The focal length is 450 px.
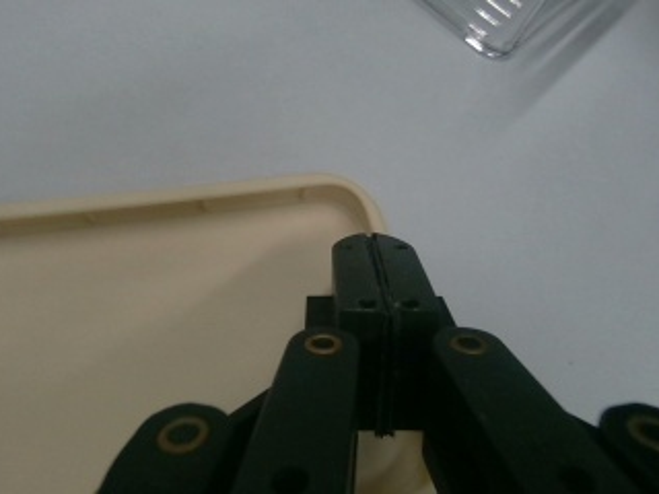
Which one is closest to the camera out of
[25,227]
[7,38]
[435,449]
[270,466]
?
[270,466]

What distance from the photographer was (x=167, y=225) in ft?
0.34

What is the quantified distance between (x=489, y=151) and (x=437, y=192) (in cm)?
2.7

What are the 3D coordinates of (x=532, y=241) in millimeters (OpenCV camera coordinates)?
(61, -2, 135)

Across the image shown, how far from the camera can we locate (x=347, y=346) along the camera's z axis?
2.73 inches

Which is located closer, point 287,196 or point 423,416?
point 423,416

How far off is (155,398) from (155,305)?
1.9cm

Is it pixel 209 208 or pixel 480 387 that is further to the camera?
pixel 209 208

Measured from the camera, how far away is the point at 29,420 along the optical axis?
0.08 metres

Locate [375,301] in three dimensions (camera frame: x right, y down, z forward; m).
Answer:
(0.008, 0.009, 0.078)

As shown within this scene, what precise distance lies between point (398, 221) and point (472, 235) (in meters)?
0.03

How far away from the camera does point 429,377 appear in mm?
73

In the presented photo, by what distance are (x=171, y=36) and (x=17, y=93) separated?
1.86 inches

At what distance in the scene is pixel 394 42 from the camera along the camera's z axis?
160 mm

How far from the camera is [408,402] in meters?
0.08

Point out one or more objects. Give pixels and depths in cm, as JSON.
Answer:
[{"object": "tan phone case", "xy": [73, 340], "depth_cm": 9.0}]

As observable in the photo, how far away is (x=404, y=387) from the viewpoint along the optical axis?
0.252 feet

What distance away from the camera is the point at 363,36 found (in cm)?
15.8
